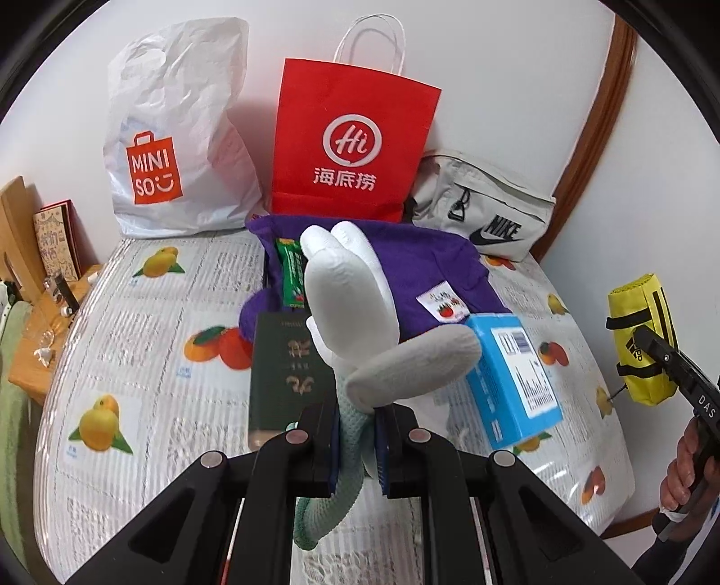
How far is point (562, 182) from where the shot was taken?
54.1cm

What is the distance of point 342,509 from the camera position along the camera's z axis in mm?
92

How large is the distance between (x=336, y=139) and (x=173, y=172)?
231mm

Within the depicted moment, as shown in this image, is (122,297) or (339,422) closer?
(339,422)

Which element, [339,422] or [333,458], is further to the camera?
[339,422]

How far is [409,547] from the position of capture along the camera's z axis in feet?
0.586

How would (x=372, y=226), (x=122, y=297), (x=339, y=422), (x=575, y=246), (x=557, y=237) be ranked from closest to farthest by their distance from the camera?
(x=339, y=422) → (x=122, y=297) → (x=372, y=226) → (x=575, y=246) → (x=557, y=237)

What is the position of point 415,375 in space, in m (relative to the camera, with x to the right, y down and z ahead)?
(0.018, 0.019, 0.079)

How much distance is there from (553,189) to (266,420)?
2.777 feet

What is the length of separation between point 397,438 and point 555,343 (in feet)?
1.570

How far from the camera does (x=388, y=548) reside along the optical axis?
0.579 feet

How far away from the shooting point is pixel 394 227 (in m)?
0.440

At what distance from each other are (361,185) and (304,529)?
1.421 ft

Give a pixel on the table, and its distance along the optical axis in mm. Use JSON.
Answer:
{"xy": [135, 360], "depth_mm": 229}

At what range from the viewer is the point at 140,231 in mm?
326

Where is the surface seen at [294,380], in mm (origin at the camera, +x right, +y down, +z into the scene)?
(-46, 52, 204)

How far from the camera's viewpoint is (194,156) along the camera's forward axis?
0.252m

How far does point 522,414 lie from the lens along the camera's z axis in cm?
23.2
